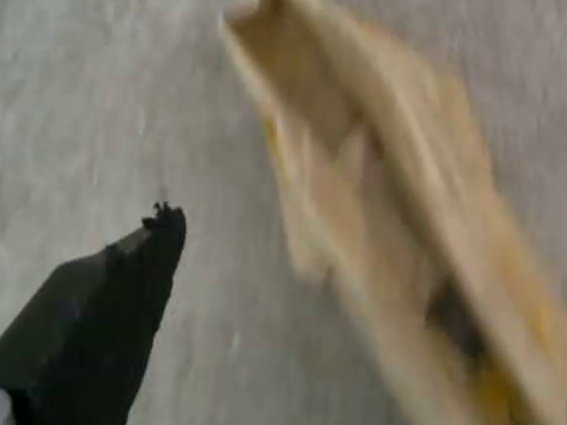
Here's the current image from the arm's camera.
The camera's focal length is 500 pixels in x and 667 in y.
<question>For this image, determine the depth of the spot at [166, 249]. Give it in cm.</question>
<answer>Around 11.8 centimetres.</answer>
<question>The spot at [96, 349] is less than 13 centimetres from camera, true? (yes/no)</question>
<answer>Yes.</answer>
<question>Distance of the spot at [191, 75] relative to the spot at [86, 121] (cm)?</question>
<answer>Around 4.5 centimetres.</answer>
